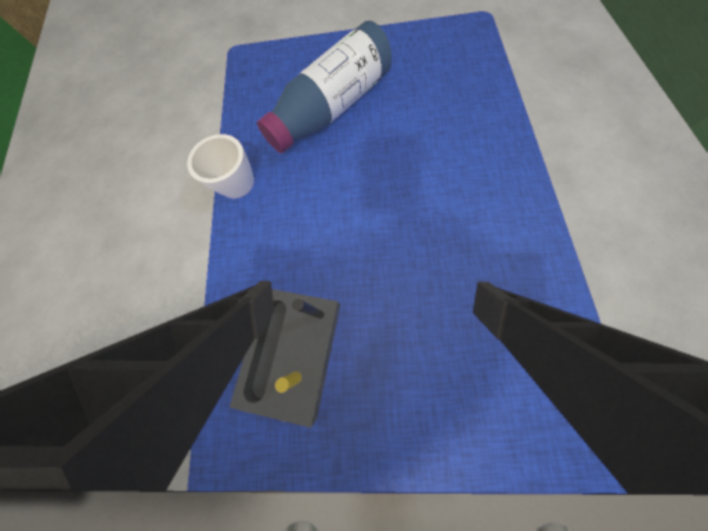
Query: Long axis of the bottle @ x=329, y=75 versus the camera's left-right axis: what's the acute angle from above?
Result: 46°
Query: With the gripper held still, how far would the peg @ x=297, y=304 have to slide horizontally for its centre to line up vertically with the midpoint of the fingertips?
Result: 4 cm
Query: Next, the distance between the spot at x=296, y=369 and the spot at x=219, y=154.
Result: 19 cm
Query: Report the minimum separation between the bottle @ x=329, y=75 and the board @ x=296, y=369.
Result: 12 cm
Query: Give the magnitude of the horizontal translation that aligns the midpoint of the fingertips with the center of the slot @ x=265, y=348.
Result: 8 cm
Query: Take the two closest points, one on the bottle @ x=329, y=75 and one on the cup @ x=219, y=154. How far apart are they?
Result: 2 cm
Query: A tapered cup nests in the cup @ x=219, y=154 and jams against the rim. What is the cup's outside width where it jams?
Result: 4 cm
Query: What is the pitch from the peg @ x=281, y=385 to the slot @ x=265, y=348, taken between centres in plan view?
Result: 3 cm
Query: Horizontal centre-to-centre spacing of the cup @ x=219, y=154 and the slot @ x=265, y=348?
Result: 15 cm
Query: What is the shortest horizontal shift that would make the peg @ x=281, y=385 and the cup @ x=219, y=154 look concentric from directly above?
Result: 18 cm
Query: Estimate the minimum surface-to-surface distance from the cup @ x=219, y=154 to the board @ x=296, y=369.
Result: 9 cm
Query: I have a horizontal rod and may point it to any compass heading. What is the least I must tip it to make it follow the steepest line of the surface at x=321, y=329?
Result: 0°
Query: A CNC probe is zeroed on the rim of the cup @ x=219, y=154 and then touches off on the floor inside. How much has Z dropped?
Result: 3 cm
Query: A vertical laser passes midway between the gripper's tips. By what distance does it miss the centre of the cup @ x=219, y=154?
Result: 17 cm
